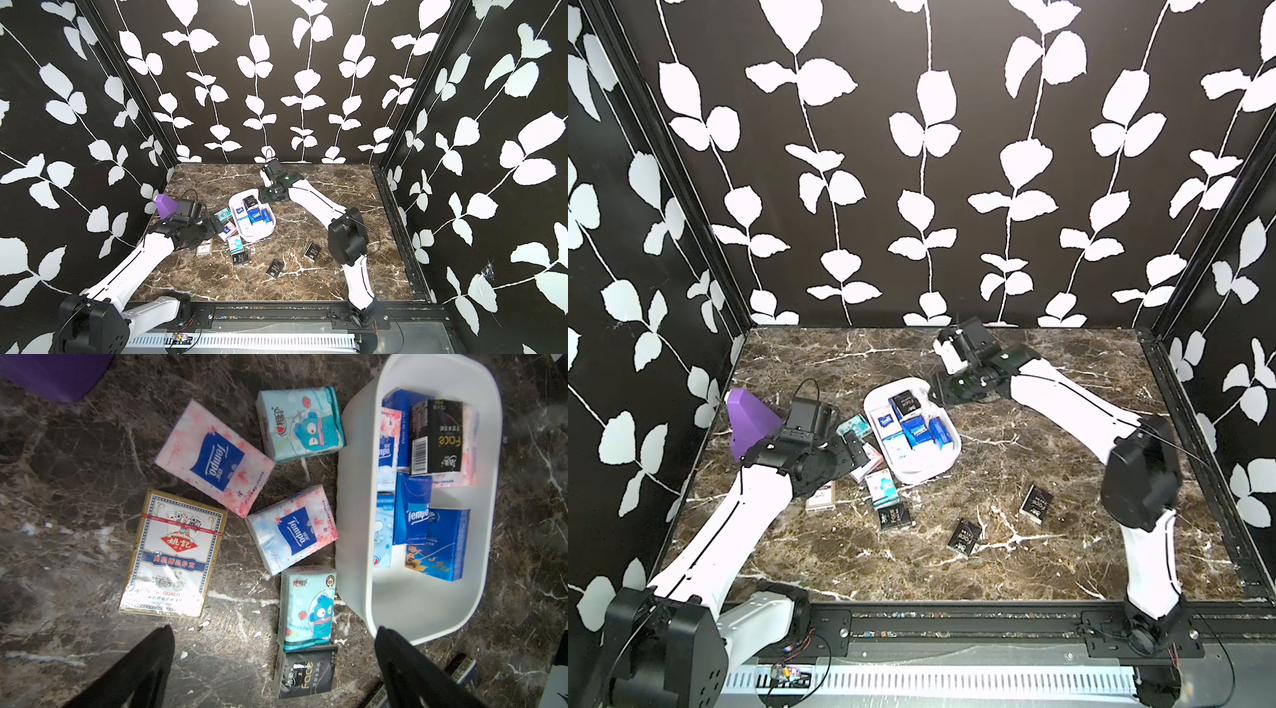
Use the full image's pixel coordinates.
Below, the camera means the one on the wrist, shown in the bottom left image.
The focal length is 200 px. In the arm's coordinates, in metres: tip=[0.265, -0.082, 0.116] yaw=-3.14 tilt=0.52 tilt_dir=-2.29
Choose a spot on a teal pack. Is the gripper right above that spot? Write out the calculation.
Teal pack: at (307, 605)
Where the gripper would land: (240, 573)
Offset right in the picture ≈ 0.056 m
Offset up in the picture ≈ -0.026 m
Picture right, in the arm's axes = (cos(yaw), sin(yaw)) = (cos(-3.14), sin(-3.14)) = (-1.000, -0.002)
Picture up, in the arm's axes = (-sin(yaw), cos(yaw)) = (0.002, -1.000)
Move = offset right · picture right + offset up · picture up = 0.056 · (-1.000, -0.002) + (-0.026) · (0.002, -1.000) = (-0.056, 0.026) m
Target = tip + move = (0.265, -0.082) + (-0.056, 0.026) = (0.209, -0.056) m
Distance to move = √((-0.056)² + 0.026²) = 0.062 m
Lined up (within 0.02 m)? 0.062 ≥ 0.02, so no
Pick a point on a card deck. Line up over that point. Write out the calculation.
Card deck: at (175, 553)
Where the gripper would land: (240, 573)
Offset right in the picture ≈ -0.053 m
Offset up in the picture ≈ 0.026 m
Picture right, in the arm's axes = (cos(yaw), sin(yaw)) = (cos(-3.14), sin(-3.14)) = (-1.000, -0.002)
Picture up, in the arm's axes = (-sin(yaw), cos(yaw)) = (0.002, -1.000)
Move = offset right · picture right + offset up · picture up = -0.053 · (-1.000, -0.002) + 0.026 · (0.002, -1.000) = (0.053, -0.026) m
Target = tip + move = (0.265, -0.082) + (0.053, -0.026) = (0.318, -0.108) m
Distance to move = √(0.053² + (-0.026)²) = 0.059 m
Lined up already (within 0.02 m)? 0.059 ≥ 0.02, so no
